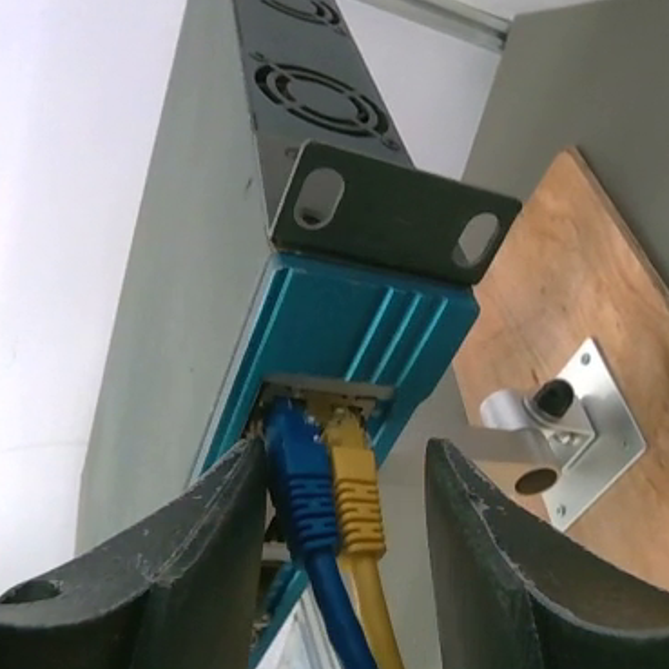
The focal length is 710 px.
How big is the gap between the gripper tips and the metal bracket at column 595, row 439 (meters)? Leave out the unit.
0.358
